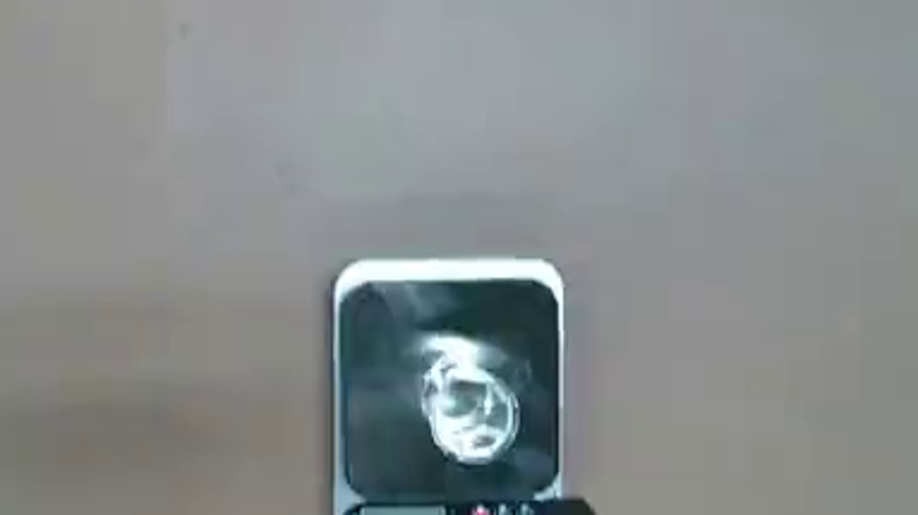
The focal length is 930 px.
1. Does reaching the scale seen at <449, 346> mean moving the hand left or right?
right
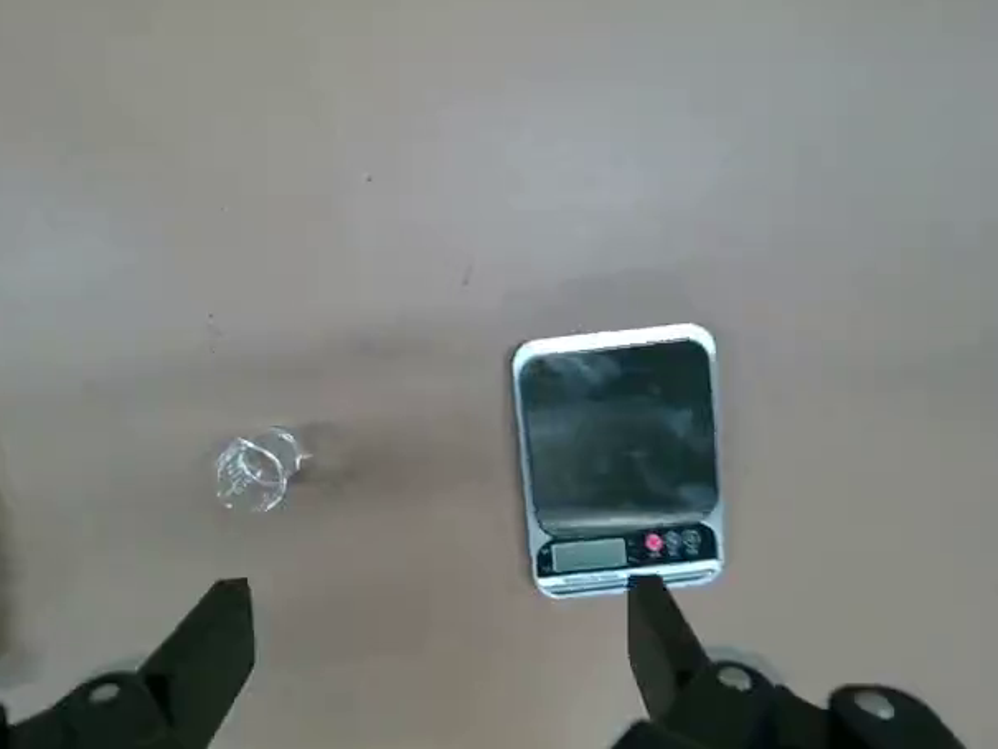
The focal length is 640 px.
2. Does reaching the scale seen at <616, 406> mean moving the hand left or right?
right
